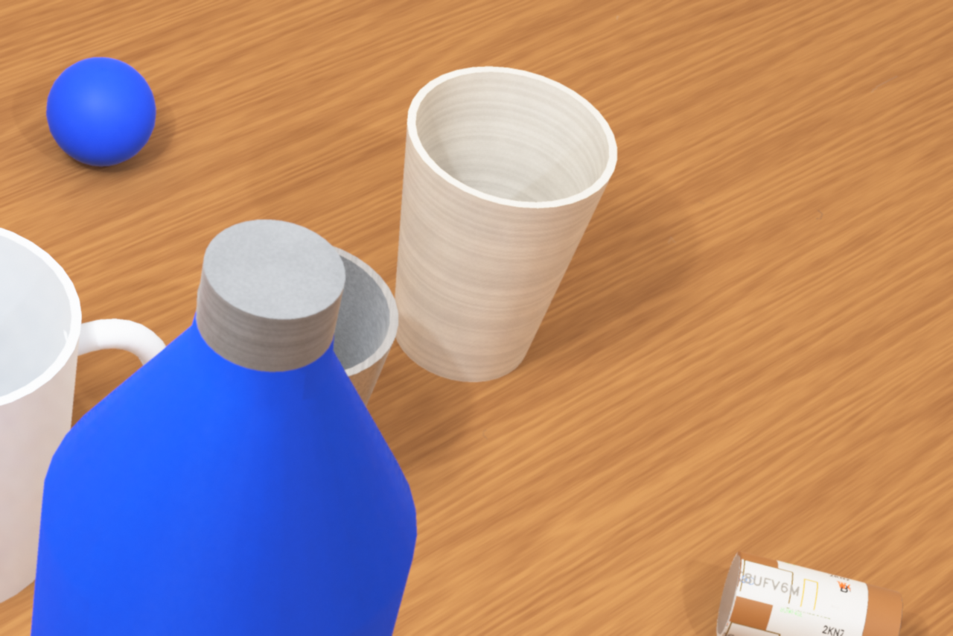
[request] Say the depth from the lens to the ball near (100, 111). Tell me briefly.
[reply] The depth is 0.913 metres.
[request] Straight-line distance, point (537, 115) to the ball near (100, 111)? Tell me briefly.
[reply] 0.181 metres or so.
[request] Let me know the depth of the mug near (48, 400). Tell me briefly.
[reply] 0.722 metres.
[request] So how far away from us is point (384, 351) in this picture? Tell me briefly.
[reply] I'd estimate 0.774 metres.
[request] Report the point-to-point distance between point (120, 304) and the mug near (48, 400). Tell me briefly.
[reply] 0.172 metres or so.
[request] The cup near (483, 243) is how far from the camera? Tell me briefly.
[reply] It's roughly 0.832 metres from the lens.
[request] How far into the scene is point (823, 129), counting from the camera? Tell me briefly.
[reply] It's about 1.059 metres away.
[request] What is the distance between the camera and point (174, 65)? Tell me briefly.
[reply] About 1.001 metres.
